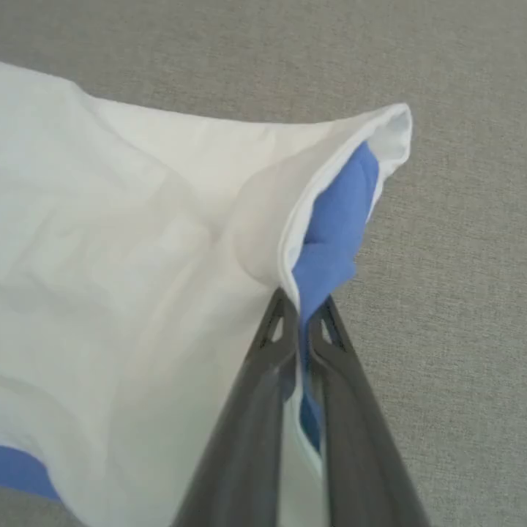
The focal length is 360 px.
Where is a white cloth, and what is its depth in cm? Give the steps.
Pixel: (62, 228)
Edges: (56, 489), (112, 102)
Size in pixels = √((112 − 56)² + (489 − 102)²) = 391 px
Actual size ≈ 19.0 cm
Distance from the camera = focal length × actual size / size in pixels = 360 × 19.0 / 391 = 17.5 cm
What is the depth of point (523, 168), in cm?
21.4
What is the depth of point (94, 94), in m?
0.20
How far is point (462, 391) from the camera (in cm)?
18.4
